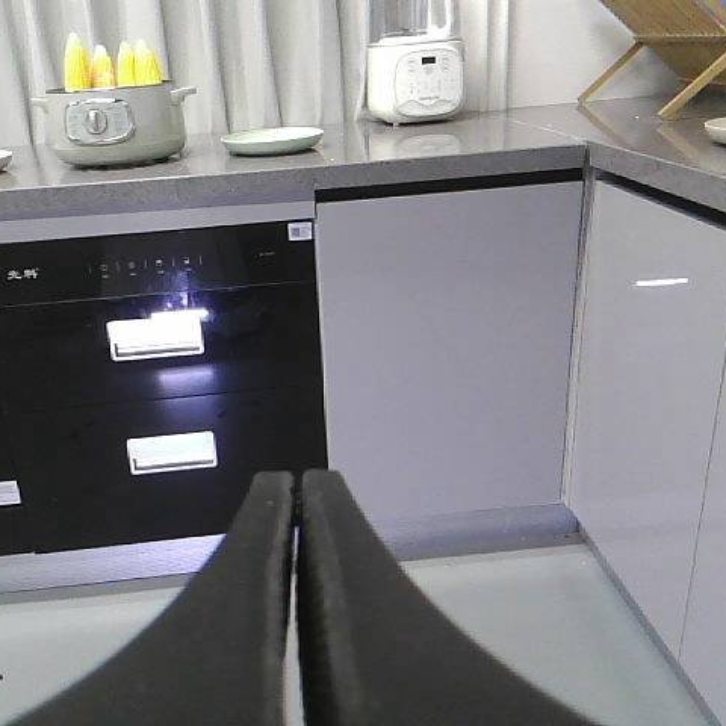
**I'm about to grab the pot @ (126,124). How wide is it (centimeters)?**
12.4 cm

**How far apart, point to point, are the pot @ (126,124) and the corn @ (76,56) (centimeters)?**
21.7 cm

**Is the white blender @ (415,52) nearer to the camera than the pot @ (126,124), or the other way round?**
the pot

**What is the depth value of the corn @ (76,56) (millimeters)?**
1404 mm

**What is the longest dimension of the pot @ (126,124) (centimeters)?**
24.3 cm

